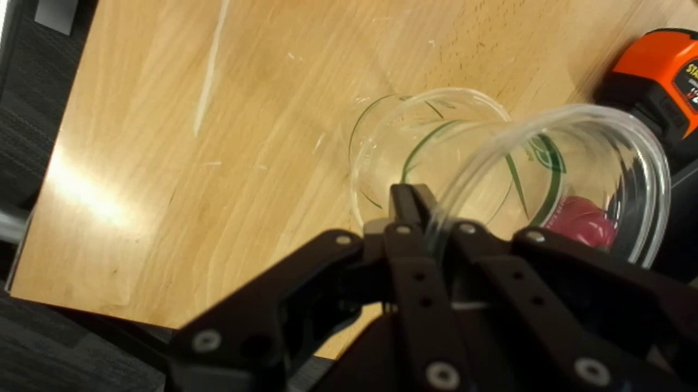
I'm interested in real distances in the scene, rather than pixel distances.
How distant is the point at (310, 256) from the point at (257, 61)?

0.185 m

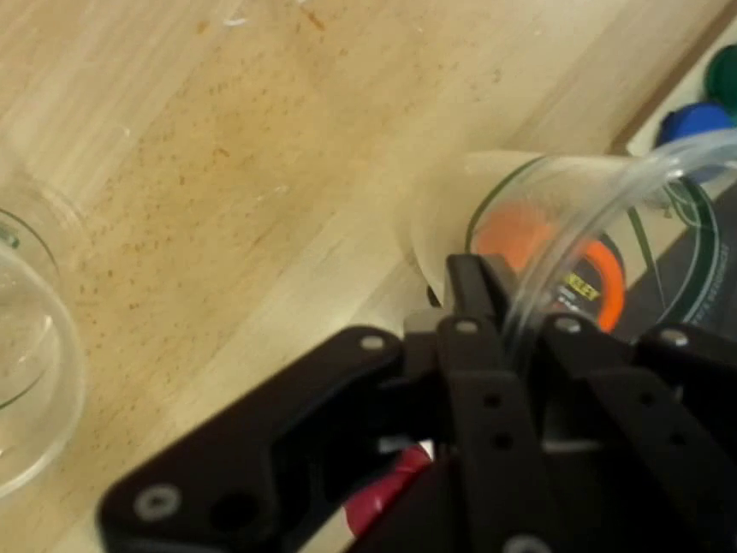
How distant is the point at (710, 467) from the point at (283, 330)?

0.245 m

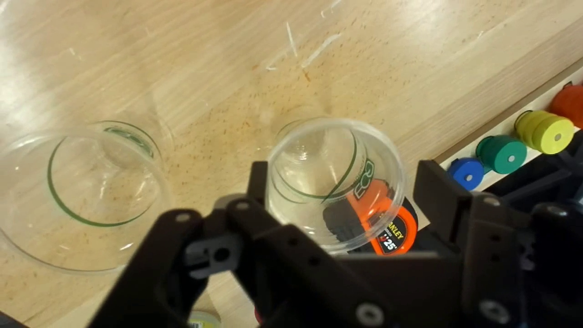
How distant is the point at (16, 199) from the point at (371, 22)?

0.340 m

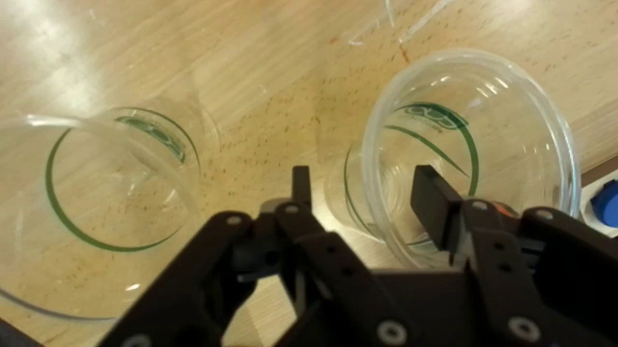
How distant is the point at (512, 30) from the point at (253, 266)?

0.208 m

